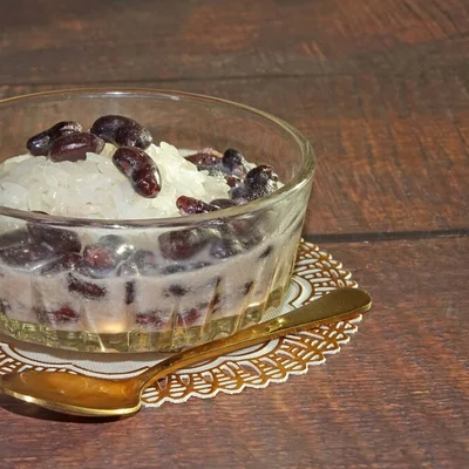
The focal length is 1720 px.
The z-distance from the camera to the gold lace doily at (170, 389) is fifty-two centimetres.
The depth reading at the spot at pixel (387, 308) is fifty-seven centimetres.
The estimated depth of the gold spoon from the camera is fifty-one centimetres.
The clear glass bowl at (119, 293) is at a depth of fifty-one centimetres.
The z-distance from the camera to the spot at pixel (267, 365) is fifty-three centimetres.
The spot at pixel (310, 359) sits fifty-three centimetres from the camera.
